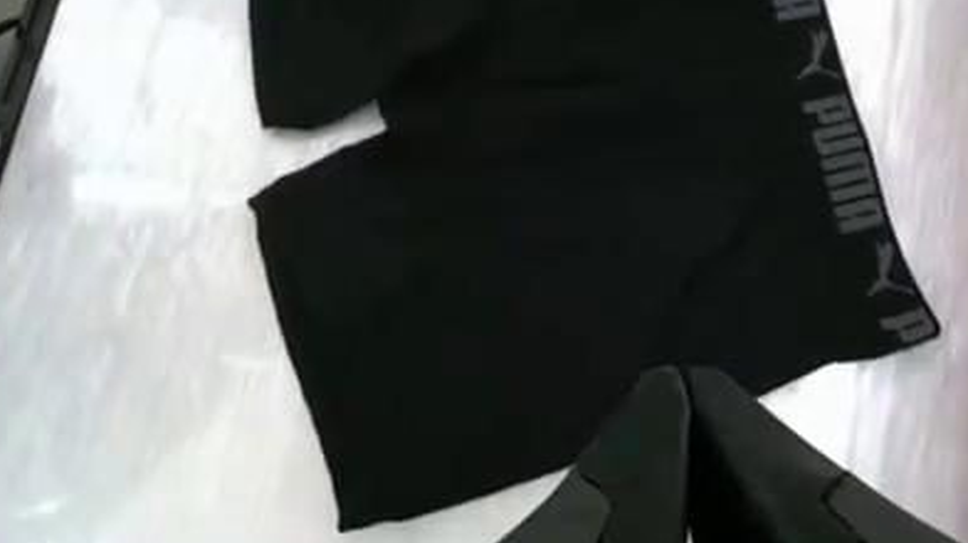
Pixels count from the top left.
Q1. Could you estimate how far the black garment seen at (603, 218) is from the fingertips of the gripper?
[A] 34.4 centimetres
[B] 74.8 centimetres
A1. A

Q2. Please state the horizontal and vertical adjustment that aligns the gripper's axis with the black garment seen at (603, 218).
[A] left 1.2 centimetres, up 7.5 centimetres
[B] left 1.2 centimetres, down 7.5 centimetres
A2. B

